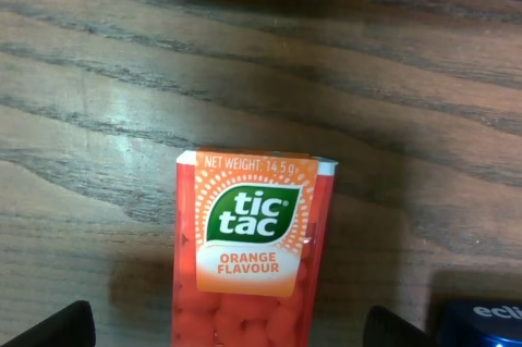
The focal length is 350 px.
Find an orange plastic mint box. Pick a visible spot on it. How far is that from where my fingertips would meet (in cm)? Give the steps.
Where the fingertips would meet: at (222, 327), depth ~ 9.6 cm
Orange plastic mint box: at (254, 196), depth ~ 8.4 cm
Forward = object depth - fingertip depth = 8.4 - 9.6 = -1.2 cm
Right of the fingertips ~ 0.8 cm
Down from the fingertips ~ -3.6 cm
Straight-line distance = sqrt(forward**2 + right**2 + down**2) = sqrt((-1.2)**2 + 0.8**2 + (-3.6)**2) = 3.9 cm
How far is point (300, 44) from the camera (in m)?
0.091
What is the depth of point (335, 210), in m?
0.100
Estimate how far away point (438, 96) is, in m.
0.093
